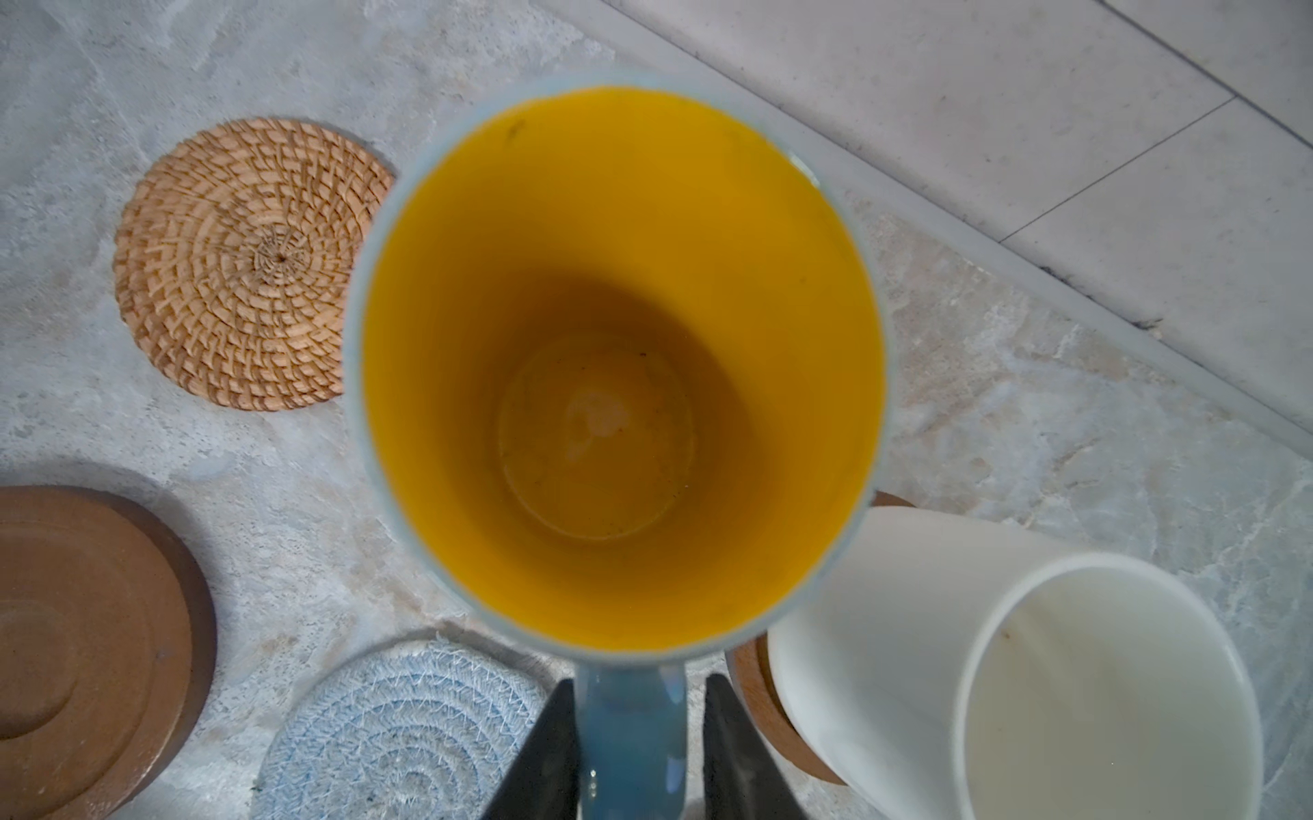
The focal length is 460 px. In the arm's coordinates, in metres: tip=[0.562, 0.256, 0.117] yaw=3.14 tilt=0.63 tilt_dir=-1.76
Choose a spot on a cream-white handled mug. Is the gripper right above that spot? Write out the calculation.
Cream-white handled mug: pixel (978, 624)
Going straight down, the gripper lands at: (627, 705)
Offset right in the picture ≈ 0.078 m
Offset up in the picture ≈ 0.012 m
Picture right, in the arm's axes = (cos(yaw), sin(yaw)) = (cos(3.14), sin(3.14)) = (-1.000, 0.002)
Picture up, in the arm's axes = (-sin(yaw), cos(yaw)) = (-0.002, -1.000)
Move = offset right · picture right + offset up · picture up = 0.078 · (-1.000, 0.002) + 0.012 · (-0.002, -1.000) = (-0.078, -0.012) m
New position = tip + move = (0.562, 0.256) + (-0.078, -0.012) = (0.484, 0.244) m
Length of the move = √((-0.078)² + (-0.012)²) = 0.079 m
Lined up (within 0.02 m)? 0.079 ≥ 0.02, so no
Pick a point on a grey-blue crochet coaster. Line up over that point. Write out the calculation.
Grey-blue crochet coaster: pixel (399, 741)
Going straight down, the gripper lands at: (627, 705)
Offset right in the picture ≈ -0.071 m
Offset up in the picture ≈ -0.038 m
Picture right, in the arm's axes = (cos(yaw), sin(yaw)) = (cos(3.14), sin(3.14)) = (-1.000, 0.002)
Picture up, in the arm's axes = (-sin(yaw), cos(yaw)) = (-0.002, -1.000)
Move = offset right · picture right + offset up · picture up = -0.071 · (-1.000, 0.002) + (-0.038) · (-0.002, -1.000) = (0.071, 0.038) m
New position = tip + move = (0.562, 0.256) + (0.071, 0.038) = (0.633, 0.294) m
Length of the move = √(0.071² + 0.038²) = 0.081 m
Lined up before the move (within 0.02 m)? 0.081 ≥ 0.02, so no
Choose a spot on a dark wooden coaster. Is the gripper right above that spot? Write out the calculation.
Dark wooden coaster: pixel (107, 610)
Going straight down, the gripper lands at: (627, 705)
Offset right in the picture ≈ -0.165 m
Offset up in the picture ≈ 0.009 m
Picture right, in the arm's axes = (cos(yaw), sin(yaw)) = (cos(3.14), sin(3.14)) = (-1.000, 0.002)
Picture up, in the arm's axes = (-sin(yaw), cos(yaw)) = (-0.002, -1.000)
Move = offset right · picture right + offset up · picture up = -0.165 · (-1.000, 0.002) + 0.009 · (-0.002, -1.000) = (0.165, -0.009) m
New position = tip + move = (0.562, 0.256) + (0.165, -0.009) = (0.727, 0.247) m
Length of the move = √(0.165² + (-0.009)²) = 0.165 m
Lined up (within 0.02 m)? 0.165 ≥ 0.02, so no
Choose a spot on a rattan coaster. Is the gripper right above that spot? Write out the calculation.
Rattan coaster: pixel (248, 214)
Going straight down, the gripper lands at: (627, 705)
Offset right in the picture ≈ -0.133 m
Offset up in the picture ≈ 0.143 m
Picture right, in the arm's axes = (cos(yaw), sin(yaw)) = (cos(3.14), sin(3.14)) = (-1.000, 0.002)
Picture up, in the arm's axes = (-sin(yaw), cos(yaw)) = (-0.002, -1.000)
Move = offset right · picture right + offset up · picture up = -0.133 · (-1.000, 0.002) + 0.143 · (-0.002, -1.000) = (0.133, -0.143) m
New position = tip + move = (0.562, 0.256) + (0.133, -0.143) = (0.695, 0.113) m
Length of the move = √(0.133² + (-0.143)²) = 0.195 m
Lined up (within 0.02 m)? 0.195 ≥ 0.02, so no
